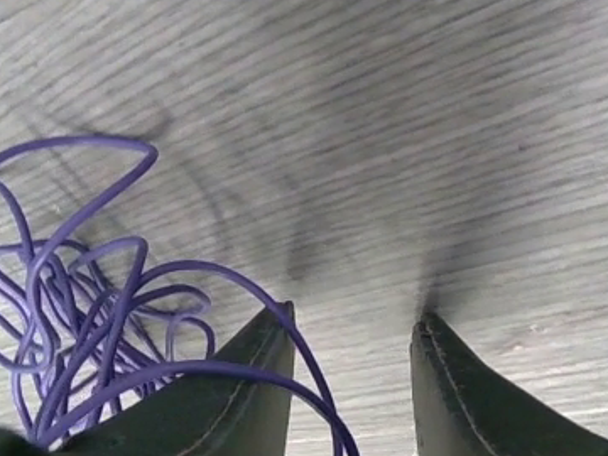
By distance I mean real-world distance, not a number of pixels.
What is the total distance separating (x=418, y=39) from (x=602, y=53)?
2.7cm

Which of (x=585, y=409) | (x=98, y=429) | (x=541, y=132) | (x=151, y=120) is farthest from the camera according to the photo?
(x=585, y=409)

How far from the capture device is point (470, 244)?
0.127 m

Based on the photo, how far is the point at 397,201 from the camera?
0.125 metres

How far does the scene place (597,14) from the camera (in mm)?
90

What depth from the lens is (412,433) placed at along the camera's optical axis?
18.3cm

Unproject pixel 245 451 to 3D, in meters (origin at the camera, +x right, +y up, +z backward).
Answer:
(-0.008, -0.031, -0.092)

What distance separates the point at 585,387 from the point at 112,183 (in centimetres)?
11.6

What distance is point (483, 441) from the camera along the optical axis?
7.3 cm

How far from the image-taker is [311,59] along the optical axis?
4.30 inches

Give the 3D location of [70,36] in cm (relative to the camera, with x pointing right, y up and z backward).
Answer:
(-4.1, 3.4, -12.0)

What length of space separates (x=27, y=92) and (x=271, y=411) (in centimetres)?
7.7

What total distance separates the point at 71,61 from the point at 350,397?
10.8cm

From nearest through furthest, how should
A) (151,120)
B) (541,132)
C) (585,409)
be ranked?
(541,132)
(151,120)
(585,409)

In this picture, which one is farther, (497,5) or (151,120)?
(151,120)

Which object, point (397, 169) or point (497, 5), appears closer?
point (497, 5)

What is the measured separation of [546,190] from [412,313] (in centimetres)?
4.6

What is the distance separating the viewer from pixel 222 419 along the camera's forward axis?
0.279 ft

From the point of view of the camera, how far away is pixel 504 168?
0.113 metres

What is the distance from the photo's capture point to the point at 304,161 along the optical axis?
0.409ft

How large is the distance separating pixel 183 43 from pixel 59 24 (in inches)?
0.90

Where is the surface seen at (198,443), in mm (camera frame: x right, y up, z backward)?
(-12, -24, -75)

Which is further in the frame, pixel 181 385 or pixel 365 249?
pixel 365 249
